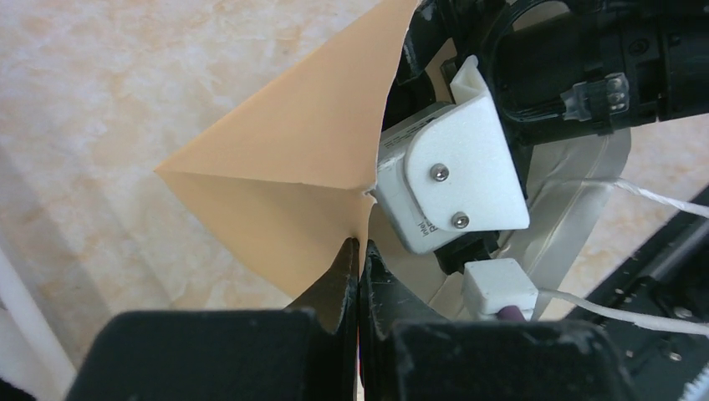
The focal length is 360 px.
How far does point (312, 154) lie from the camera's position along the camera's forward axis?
0.431ft

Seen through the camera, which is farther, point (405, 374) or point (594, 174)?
point (594, 174)

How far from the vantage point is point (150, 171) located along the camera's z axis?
14.50 inches

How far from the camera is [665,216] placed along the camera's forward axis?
47.4cm

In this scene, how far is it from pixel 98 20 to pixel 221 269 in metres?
0.313

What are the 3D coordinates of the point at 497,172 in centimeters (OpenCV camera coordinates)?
(4.5, -0.9, 11.8)

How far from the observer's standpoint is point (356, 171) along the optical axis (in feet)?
0.396

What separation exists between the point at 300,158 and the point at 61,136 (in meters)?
0.364

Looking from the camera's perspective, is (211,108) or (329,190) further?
(211,108)

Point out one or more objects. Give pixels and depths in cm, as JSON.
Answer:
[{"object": "brown paper bag", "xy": [285, 167], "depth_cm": 13.6}]

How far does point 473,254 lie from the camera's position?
0.132m

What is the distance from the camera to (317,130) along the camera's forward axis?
0.134 metres

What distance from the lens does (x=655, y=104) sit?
14.2 centimetres

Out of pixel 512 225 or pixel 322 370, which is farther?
pixel 512 225

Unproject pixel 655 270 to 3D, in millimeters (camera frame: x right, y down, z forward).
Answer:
(370, 87, 447)

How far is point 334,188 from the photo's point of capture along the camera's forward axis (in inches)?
4.85

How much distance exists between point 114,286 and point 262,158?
0.289m

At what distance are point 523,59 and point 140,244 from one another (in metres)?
0.361
